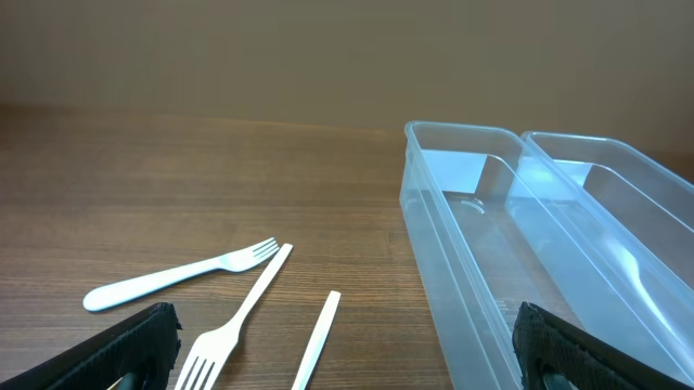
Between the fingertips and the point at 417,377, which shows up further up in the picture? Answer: the fingertips
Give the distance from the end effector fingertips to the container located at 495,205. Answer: 0.400 m
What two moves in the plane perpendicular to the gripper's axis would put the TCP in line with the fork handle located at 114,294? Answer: left: 0.189 m; down: 0.124 m
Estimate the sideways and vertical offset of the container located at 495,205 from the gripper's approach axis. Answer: right: 0.187 m; down: 0.135 m
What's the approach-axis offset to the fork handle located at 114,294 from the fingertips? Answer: 0.147 m
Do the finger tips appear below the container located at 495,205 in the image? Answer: yes
